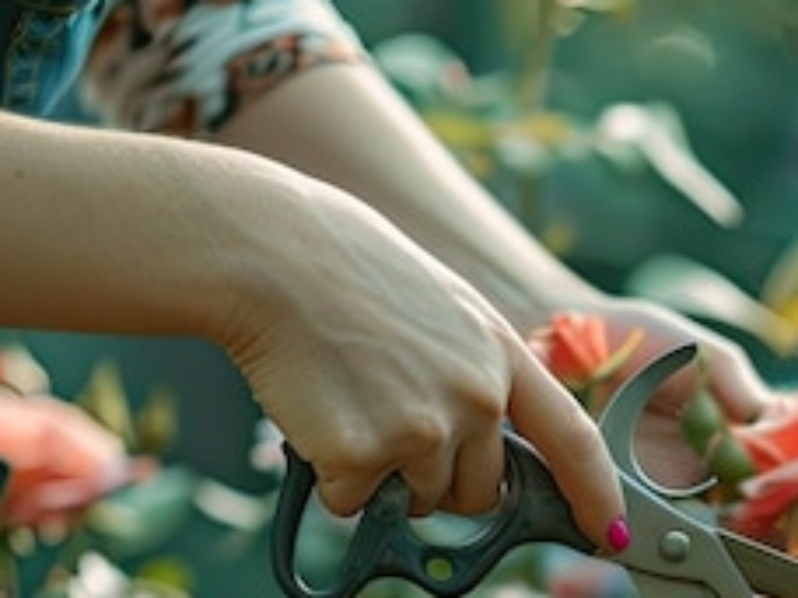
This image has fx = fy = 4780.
Estimate how far the point at (425, 183) lies from the scissor handle @ (407, 547) in the physical scene. Round it. Tell me briefly.
=> Estimated: 0.3 m.
please estimate depth for the point at (190, 288)
Round it. Tell me briefly.
=> Roughly 1.4 m from the viewpoint.
The scissor handle @ (407, 547) — depth? Round it. Tell me briefly.
=> Close to 1.5 m.
The pruning shears @ (659, 550) is how far from the camera? Round it. Tell me briefly.
=> Roughly 1.5 m.
What distance is the point at (82, 197) from the camera at? Round it. Answer in a sentence.
=> It's roughly 1.4 m from the lens.
distance from the pruning shears @ (659, 550) to the point at (190, 288)? Round it. Tell me briefly.
=> Just about 0.2 m.
